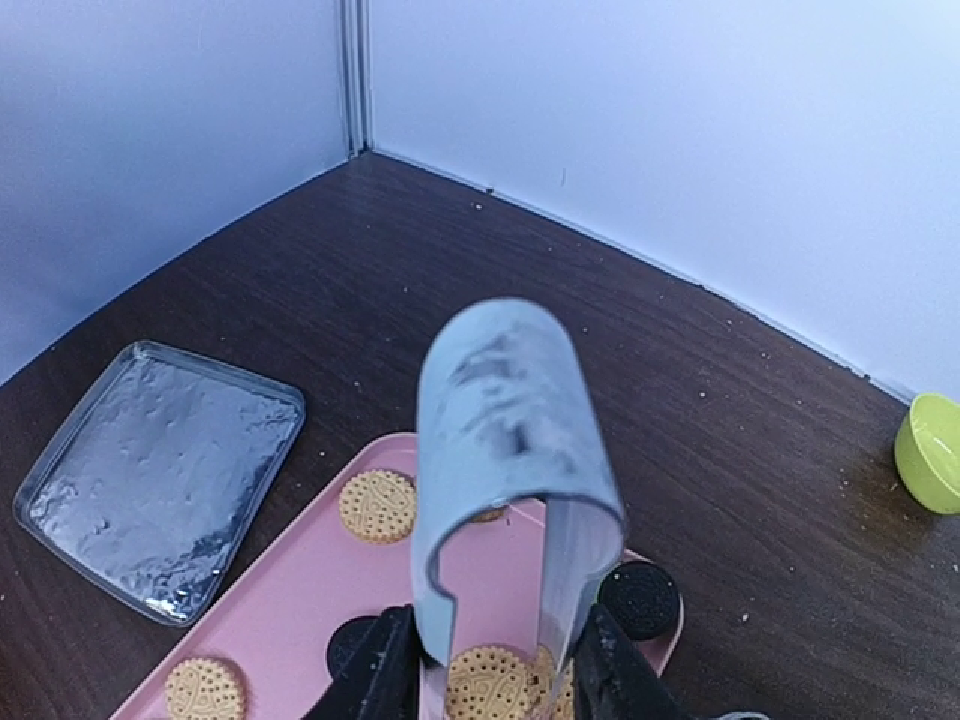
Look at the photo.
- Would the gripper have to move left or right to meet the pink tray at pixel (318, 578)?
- Left
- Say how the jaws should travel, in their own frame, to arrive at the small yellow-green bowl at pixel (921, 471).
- Right 13.2 in, then down 4.4 in, then forward 6.6 in
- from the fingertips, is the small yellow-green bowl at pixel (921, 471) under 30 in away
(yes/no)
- Yes
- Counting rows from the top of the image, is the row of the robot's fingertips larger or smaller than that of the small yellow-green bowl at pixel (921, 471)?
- Larger
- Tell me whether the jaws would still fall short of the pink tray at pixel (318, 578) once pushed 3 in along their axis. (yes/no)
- Yes
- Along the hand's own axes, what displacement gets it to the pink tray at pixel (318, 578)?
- Left 3.9 in, then down 5.2 in, then forward 4.9 in
